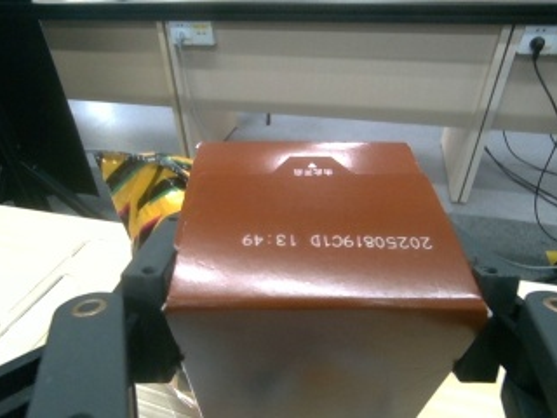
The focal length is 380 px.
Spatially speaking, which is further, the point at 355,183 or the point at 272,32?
the point at 272,32

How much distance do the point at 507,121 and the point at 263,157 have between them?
1.470 metres

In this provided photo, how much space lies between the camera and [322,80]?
1376mm

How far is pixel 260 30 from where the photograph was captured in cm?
132.3

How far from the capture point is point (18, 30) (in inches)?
40.47

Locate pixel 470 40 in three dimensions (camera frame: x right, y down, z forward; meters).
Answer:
(0.599, -0.524, 1.193)

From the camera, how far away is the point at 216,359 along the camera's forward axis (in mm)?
76

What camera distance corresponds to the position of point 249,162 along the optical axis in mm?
91

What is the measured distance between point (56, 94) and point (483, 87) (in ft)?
4.462

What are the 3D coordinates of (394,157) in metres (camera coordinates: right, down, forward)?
(0.028, -0.013, 0.093)

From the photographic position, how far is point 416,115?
137.3cm

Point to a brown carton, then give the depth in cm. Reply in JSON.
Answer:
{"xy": [308, 229], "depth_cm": 7.5}

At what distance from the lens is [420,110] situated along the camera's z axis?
1.358m

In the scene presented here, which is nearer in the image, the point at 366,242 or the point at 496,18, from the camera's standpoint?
the point at 366,242

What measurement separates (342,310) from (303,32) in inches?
54.24

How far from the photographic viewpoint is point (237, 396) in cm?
8.8

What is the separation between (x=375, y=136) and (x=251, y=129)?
2.164 ft

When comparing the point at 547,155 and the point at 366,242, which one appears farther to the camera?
the point at 547,155
